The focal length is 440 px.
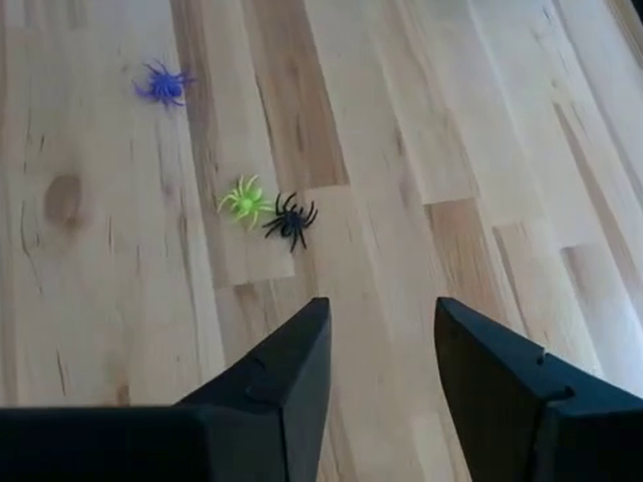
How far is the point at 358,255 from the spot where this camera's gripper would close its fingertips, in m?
0.144

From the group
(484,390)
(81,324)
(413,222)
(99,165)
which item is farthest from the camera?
(413,222)

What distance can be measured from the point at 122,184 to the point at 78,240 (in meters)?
0.036

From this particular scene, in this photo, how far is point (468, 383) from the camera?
8.2cm

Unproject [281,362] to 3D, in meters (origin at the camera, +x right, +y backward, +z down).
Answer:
(-0.006, -0.071, 0.020)

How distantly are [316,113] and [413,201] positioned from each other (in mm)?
83

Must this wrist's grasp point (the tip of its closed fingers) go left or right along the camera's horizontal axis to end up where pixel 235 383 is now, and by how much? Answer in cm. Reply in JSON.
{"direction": "left", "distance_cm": 3.0}

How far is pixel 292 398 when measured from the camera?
2.44 inches

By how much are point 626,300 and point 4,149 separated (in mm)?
384

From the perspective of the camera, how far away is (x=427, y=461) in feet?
0.736

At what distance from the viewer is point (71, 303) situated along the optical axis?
214mm

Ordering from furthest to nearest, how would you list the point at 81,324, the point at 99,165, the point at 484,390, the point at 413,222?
1. the point at 413,222
2. the point at 99,165
3. the point at 81,324
4. the point at 484,390

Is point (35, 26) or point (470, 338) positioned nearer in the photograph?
point (470, 338)

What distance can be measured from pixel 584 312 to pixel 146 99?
11.87 inches

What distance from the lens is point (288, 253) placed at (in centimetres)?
24.4

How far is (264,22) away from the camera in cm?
29.0

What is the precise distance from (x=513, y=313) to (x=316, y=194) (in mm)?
142

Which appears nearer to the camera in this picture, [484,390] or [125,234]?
[484,390]

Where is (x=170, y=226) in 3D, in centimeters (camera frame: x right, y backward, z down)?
(-7.9, -23.5, -0.8)

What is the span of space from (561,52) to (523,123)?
0.092 meters

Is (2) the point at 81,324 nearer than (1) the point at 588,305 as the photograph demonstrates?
Yes

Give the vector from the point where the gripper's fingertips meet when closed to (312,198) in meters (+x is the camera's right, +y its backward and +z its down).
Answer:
(-0.022, -0.149, -0.043)

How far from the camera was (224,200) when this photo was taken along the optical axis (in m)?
0.245

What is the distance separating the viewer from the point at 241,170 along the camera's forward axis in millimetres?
254

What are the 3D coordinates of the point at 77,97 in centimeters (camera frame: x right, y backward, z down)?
(-13.4, -24.7, -8.0)

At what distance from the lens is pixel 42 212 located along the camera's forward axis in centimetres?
22.4

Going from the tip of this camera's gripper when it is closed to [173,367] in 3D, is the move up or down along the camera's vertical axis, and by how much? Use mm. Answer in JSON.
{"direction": "down", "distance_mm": 43}
